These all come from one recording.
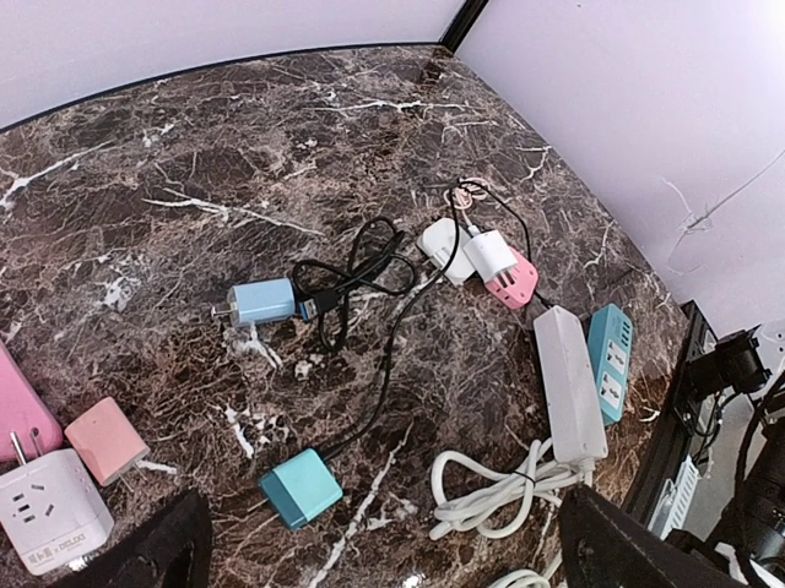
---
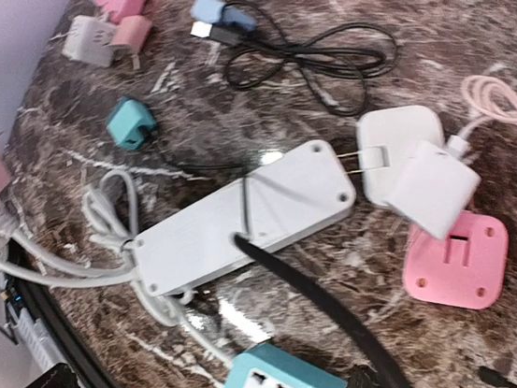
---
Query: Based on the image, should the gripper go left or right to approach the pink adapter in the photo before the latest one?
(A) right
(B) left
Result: B
